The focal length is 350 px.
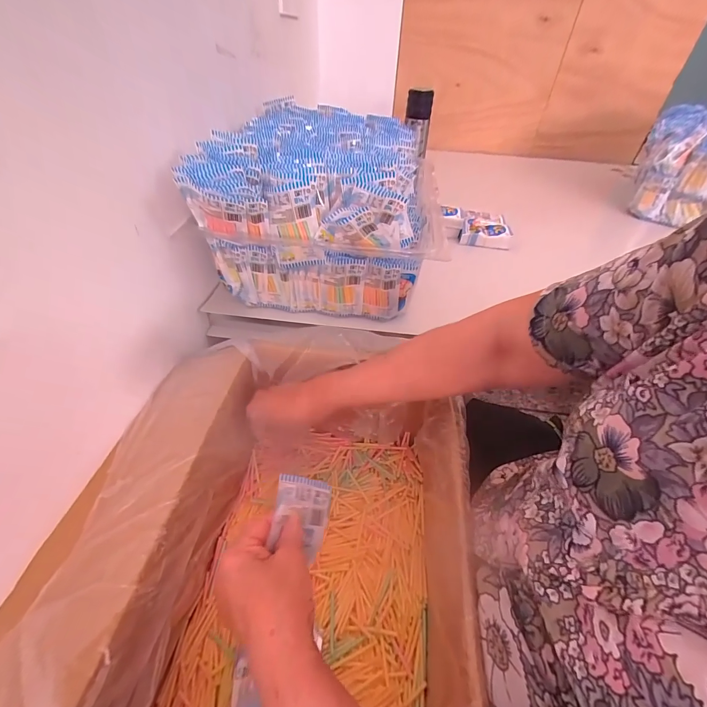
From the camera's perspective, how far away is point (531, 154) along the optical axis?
135.5 centimetres

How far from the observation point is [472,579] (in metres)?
0.272

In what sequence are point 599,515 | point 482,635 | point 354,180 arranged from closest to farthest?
point 599,515
point 482,635
point 354,180

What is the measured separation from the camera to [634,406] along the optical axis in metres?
0.199

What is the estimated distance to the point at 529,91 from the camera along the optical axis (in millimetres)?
1190

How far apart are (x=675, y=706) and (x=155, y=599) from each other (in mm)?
312

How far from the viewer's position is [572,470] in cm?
22.2

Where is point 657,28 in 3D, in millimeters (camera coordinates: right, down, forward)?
(929, -998, 1056)

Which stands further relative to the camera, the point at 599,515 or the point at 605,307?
the point at 605,307

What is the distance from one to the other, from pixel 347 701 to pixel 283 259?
1.389ft

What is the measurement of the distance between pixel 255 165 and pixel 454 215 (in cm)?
45.8

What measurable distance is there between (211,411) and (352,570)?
25.7cm

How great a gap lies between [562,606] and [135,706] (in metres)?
0.294

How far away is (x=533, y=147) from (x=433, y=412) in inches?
55.64

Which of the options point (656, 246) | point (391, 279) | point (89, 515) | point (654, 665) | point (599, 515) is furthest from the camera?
point (391, 279)

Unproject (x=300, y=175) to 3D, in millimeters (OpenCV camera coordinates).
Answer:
(-62, -208, 403)

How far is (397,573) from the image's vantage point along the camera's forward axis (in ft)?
1.358

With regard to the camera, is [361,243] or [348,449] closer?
[361,243]

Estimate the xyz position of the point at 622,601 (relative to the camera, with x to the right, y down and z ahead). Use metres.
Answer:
(0.132, 0.121, 0.170)

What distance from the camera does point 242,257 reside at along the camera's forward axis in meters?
0.470

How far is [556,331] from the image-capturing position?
26.9 cm

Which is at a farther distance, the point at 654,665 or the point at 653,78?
the point at 653,78

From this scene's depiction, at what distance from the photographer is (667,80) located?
1.132 meters
